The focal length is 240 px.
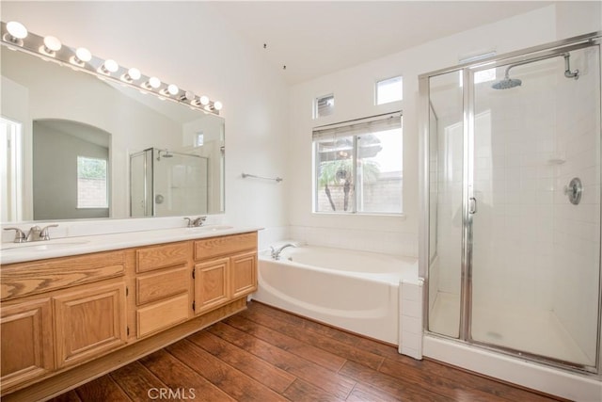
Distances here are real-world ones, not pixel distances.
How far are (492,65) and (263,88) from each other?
7.85 feet

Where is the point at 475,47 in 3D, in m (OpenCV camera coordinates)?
(1.72, -1.51, 2.36)

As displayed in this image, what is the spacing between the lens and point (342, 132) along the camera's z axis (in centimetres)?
311

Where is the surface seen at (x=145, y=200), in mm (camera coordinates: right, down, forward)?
(-1303, -8, 2006)

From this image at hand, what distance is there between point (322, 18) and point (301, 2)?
258 millimetres

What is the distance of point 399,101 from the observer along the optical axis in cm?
270

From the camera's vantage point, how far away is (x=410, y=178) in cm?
265

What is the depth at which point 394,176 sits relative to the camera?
2.82 m

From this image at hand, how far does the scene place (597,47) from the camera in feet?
4.64

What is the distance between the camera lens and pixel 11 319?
1074 millimetres

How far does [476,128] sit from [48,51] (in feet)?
10.1

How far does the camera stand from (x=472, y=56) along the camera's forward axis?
2.40 meters

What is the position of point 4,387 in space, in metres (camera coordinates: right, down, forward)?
(-1.32, 0.83, 1.06)

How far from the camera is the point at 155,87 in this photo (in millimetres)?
2057

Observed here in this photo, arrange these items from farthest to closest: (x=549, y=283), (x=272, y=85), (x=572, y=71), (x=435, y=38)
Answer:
(x=272, y=85) → (x=435, y=38) → (x=549, y=283) → (x=572, y=71)

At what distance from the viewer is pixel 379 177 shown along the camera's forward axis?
2.93 m

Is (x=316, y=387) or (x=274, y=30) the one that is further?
(x=274, y=30)

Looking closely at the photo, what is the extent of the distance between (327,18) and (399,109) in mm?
1203

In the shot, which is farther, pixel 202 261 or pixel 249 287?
pixel 249 287

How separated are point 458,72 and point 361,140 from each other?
140cm

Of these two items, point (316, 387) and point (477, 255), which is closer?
point (316, 387)

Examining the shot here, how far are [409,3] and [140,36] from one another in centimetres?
238

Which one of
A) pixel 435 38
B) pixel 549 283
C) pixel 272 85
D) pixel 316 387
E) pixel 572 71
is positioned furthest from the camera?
pixel 272 85
